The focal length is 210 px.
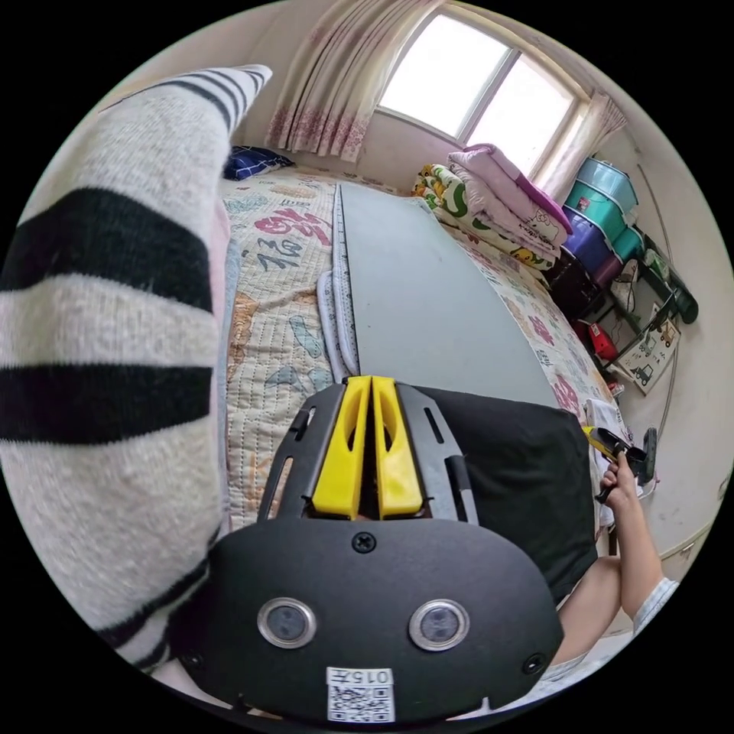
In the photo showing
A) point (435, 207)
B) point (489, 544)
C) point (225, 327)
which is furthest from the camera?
point (435, 207)

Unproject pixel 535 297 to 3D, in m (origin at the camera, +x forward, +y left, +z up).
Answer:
(0.899, -0.895, 0.408)

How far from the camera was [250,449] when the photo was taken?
19.9cm

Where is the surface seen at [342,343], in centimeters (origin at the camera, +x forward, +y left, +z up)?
(29.7, 3.6, 4.3)

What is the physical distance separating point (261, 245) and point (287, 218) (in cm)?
18.3

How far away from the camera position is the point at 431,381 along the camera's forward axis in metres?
0.30

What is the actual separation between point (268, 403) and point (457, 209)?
1333mm

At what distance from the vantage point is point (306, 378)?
267 mm

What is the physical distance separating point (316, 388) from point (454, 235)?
1184mm

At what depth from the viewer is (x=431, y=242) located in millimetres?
667

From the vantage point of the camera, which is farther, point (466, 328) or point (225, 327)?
point (466, 328)

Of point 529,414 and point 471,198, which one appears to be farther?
point 471,198

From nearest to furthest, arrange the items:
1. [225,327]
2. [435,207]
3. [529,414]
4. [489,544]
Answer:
[489,544] → [225,327] → [529,414] → [435,207]

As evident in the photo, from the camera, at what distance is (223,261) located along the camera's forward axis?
7.48 inches

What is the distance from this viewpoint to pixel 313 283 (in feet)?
1.22

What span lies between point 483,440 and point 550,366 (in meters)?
0.54

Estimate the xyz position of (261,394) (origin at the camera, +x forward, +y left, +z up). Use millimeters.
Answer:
(238, 128, -25)

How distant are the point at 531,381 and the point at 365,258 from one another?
46.8 cm

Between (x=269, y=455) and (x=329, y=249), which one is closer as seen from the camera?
(x=269, y=455)

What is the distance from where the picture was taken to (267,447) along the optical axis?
0.21 metres

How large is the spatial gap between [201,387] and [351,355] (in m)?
0.19

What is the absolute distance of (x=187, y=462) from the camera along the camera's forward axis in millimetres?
100

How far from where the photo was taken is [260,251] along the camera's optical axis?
0.37 metres
